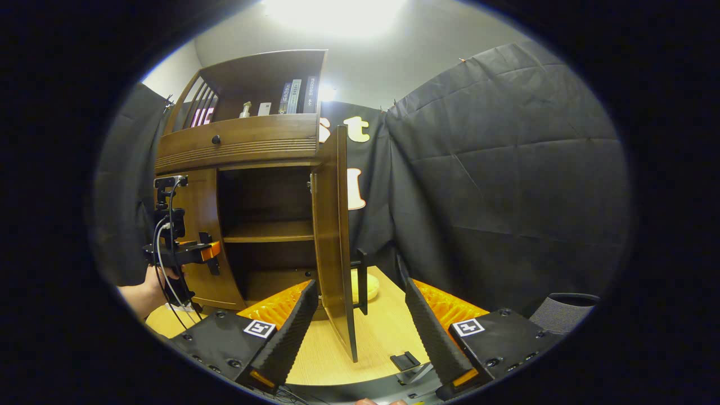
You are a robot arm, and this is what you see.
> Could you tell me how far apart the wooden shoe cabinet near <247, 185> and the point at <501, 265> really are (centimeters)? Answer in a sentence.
The vector from the wooden shoe cabinet near <247, 185> to the point at <501, 265> has a length of 113.8 centimeters.
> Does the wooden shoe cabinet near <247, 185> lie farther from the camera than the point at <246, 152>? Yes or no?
Yes
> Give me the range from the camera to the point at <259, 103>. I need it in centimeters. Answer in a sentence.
The point at <259, 103> is at a depth of 60.8 centimeters.
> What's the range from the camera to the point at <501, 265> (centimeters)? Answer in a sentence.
The estimated depth of the point at <501, 265> from the camera is 51.7 centimeters.
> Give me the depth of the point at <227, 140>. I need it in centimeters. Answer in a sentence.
Relative to the camera, the point at <227, 140> sits at a depth of 35.2 centimeters.
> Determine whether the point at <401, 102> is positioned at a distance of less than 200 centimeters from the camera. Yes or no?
Yes
